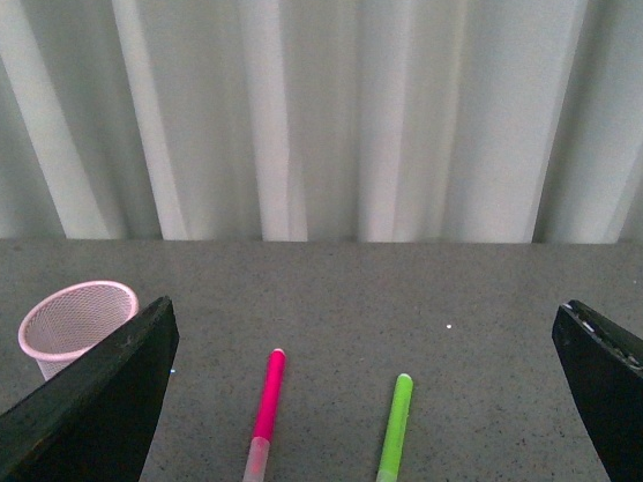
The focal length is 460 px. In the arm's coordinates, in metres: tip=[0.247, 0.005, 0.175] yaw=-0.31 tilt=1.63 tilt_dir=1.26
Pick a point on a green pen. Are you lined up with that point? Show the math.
Green pen: pixel (390, 461)
Where the gripper would land if lowered straight down: below the picture
Offset right in the picture ≈ 0.039 m
Offset up in the picture ≈ 0.151 m
Picture right, in the arm's axes = (cos(yaw), sin(yaw)) = (cos(-0.31), sin(-0.31)) = (0.952, -0.305)
Picture up, in the arm's axes = (-sin(yaw), cos(yaw)) = (0.305, 0.952)
Move = offset right × picture right + offset up × picture up = 0.039 × (0.952, -0.305) + 0.151 × (0.305, 0.952) = (0.083, 0.132) m
Target = tip + move = (0.247, 0.005) + (0.083, 0.132) = (0.330, 0.137) m
Length of the move = √(0.083² + 0.132²) = 0.156 m
Lined up (within 0.02 m)? 0.156 ≥ 0.02, so no
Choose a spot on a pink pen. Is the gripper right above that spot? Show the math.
Pink pen: pixel (275, 371)
Where the gripper would land if lowered straight down: below the picture
Offset right in the picture ≈ -0.059 m
Offset up in the picture ≈ 0.239 m
Picture right, in the arm's axes = (cos(yaw), sin(yaw)) = (cos(-0.31), sin(-0.31)) = (0.952, -0.305)
Picture up, in the arm's axes = (-sin(yaw), cos(yaw)) = (0.305, 0.952)
Move = offset right × picture right + offset up × picture up = -0.059 × (0.952, -0.305) + 0.239 × (0.305, 0.952) = (0.017, 0.246) m
Target = tip + move = (0.247, 0.005) + (0.017, 0.246) = (0.264, 0.251) m
Length of the move = √(0.017² + 0.246²) = 0.247 m
Lined up (within 0.02 m)? 0.247 ≥ 0.02, so no
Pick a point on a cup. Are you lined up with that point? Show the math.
Cup: pixel (82, 313)
Where the gripper would land if lowered straight down: below the picture
Offset right in the picture ≈ -0.234 m
Offset up in the picture ≈ 0.254 m
Picture right, in the arm's axes = (cos(yaw), sin(yaw)) = (cos(-0.31), sin(-0.31)) = (0.952, -0.305)
Picture up, in the arm's axes = (-sin(yaw), cos(yaw)) = (0.305, 0.952)
Move = offset right × picture right + offset up × picture up = -0.234 × (0.952, -0.305) + 0.254 × (0.305, 0.952) = (-0.145, 0.313) m
Target = tip + move = (0.247, 0.005) + (-0.145, 0.313) = (0.102, 0.318) m
Length of the move = √((-0.145)² + 0.313²) = 0.345 m
Lined up (within 0.02 m)? 0.345 ≥ 0.02, so no
